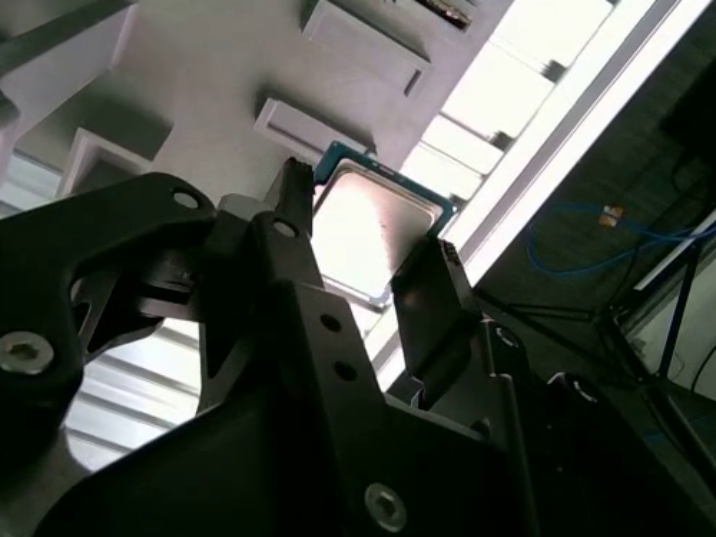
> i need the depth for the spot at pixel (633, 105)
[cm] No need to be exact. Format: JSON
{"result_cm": 118}
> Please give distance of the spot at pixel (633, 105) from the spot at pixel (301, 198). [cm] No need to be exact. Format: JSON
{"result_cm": 124}
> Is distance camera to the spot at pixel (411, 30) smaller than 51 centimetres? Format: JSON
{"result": true}
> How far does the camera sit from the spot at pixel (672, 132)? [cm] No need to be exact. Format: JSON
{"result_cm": 120}
